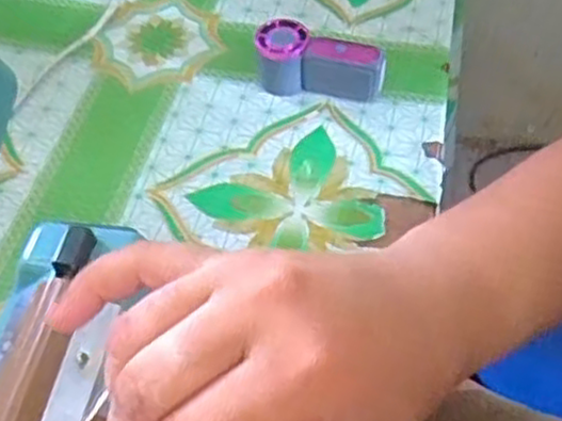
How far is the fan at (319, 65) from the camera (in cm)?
56.3
